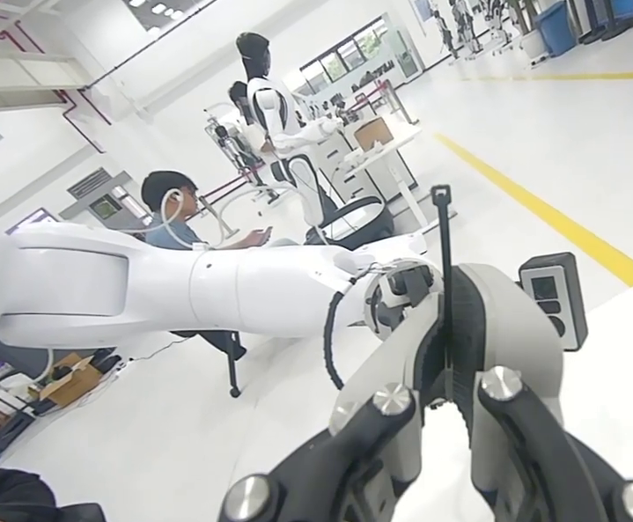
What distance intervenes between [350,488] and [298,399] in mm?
2111

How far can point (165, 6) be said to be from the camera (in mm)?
6416

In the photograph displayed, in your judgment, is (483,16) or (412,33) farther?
(412,33)

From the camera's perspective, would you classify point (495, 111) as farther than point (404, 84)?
No

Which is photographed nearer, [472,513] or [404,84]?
[472,513]

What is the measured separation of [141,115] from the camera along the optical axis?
6829 millimetres

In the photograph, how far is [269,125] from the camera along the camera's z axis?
2654 millimetres

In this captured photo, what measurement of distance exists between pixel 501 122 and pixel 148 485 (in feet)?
12.843

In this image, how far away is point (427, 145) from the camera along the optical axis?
446.8 cm

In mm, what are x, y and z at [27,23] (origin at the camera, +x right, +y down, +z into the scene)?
(-3323, -2910, 6570)

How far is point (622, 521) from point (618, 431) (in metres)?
0.377

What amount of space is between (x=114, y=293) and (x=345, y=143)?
2.719 metres

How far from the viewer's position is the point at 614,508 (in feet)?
0.176

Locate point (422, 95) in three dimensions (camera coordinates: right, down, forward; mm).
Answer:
(1614, -2483, 5878)

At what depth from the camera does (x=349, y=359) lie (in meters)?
2.058

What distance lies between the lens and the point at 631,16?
3.465m

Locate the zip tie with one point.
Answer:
(446, 253)

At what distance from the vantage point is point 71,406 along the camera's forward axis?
14.408 feet
